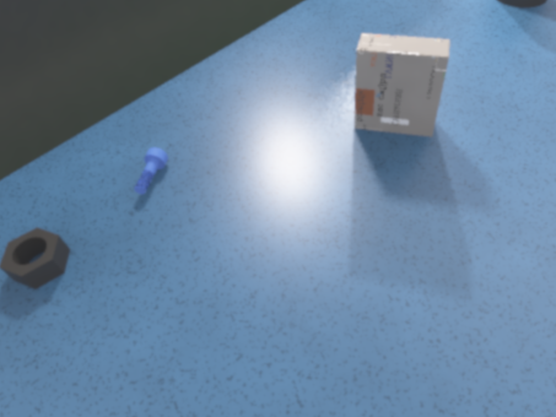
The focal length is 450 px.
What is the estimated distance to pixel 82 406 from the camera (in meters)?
0.293

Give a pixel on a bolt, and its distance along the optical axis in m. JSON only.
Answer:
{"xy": [154, 164], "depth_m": 0.406}

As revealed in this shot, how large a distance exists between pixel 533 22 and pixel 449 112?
21.2 centimetres

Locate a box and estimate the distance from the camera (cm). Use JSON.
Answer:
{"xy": [399, 82], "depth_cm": 37.5}

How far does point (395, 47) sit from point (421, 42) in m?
0.023

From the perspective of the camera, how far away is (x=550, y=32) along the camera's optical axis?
0.502 m

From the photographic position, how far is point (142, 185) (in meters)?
0.392

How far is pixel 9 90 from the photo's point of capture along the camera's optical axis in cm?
56.1

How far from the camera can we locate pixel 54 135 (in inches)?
24.93

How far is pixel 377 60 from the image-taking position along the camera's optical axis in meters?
0.365

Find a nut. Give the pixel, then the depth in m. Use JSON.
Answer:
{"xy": [31, 250], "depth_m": 0.366}

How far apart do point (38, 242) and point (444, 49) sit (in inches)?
14.13

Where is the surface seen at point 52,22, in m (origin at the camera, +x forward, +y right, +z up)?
(0.554, -0.275, 0.228)

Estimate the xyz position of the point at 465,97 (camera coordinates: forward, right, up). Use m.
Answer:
(0.443, 0.194, 0.115)

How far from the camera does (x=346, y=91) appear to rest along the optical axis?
46.8cm

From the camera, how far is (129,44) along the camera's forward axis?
64.2 centimetres
